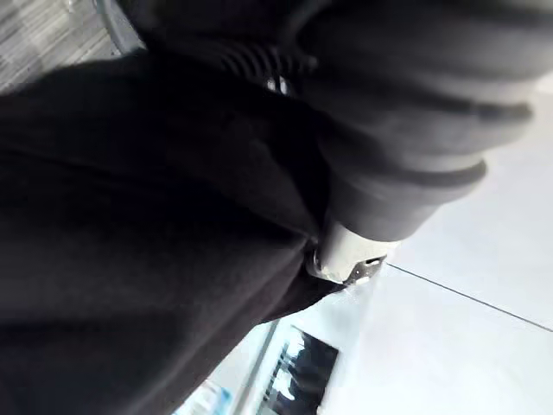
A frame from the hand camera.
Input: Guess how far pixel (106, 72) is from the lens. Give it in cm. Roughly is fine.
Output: 7 centimetres
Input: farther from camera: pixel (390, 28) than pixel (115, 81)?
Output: nope
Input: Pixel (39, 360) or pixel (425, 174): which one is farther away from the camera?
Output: pixel (425, 174)
